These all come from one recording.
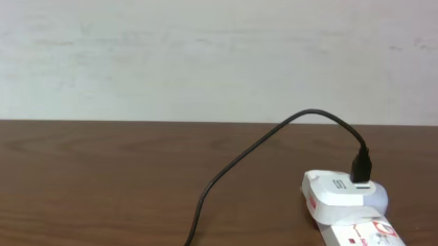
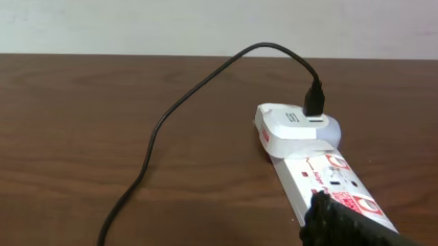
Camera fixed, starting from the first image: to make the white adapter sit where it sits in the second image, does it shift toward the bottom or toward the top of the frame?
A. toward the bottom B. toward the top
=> B.
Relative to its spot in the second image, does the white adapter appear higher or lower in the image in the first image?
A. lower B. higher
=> A.
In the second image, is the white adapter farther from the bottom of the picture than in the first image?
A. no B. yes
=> B.
